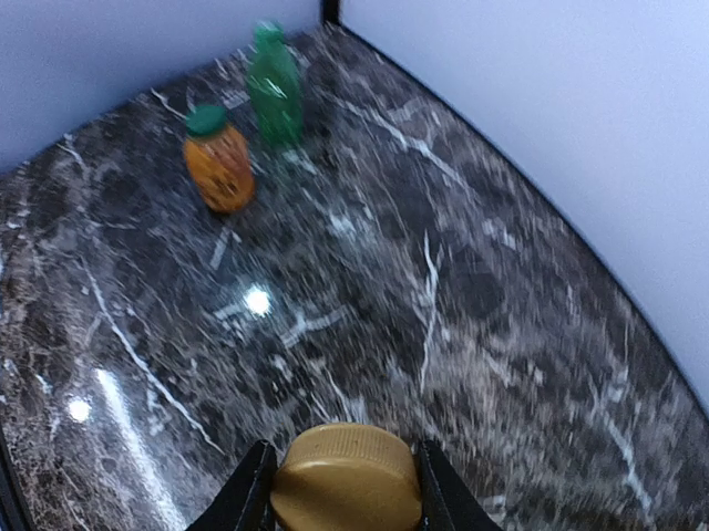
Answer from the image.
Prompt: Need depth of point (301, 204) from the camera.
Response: Roughly 41.9 centimeters.

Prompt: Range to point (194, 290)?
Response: Approximately 36.7 centimeters.

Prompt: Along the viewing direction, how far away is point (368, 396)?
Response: I'd estimate 32.8 centimeters.

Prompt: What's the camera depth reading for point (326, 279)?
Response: Point (326, 279) sits about 37.9 centimeters away.

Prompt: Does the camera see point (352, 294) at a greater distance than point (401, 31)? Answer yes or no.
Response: No

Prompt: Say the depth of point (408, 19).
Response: 50.6 centimeters, roughly.

